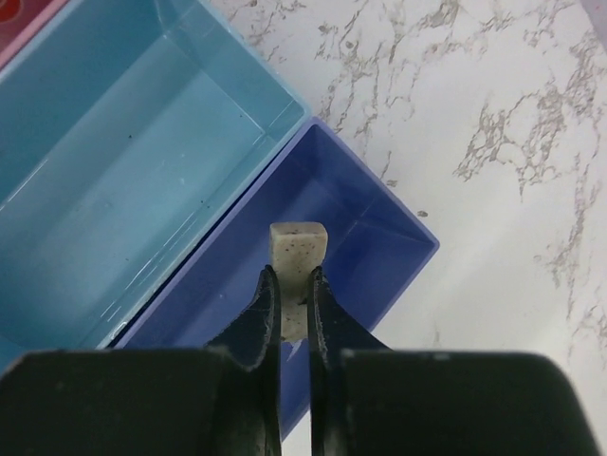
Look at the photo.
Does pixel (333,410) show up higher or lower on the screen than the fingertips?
In the shot, pixel (333,410) appears lower than the fingertips.
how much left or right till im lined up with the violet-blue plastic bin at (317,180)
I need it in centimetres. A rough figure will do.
Right by 1 centimetre.
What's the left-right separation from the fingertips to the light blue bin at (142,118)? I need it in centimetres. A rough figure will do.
Left by 7 centimetres.
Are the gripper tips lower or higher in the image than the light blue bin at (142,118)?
The gripper tips are lower in the image.
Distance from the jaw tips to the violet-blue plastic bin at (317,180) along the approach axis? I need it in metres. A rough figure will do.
0.07 metres.
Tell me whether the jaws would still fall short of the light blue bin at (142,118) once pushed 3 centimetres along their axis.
Yes.
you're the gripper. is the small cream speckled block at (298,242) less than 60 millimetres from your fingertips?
Yes.
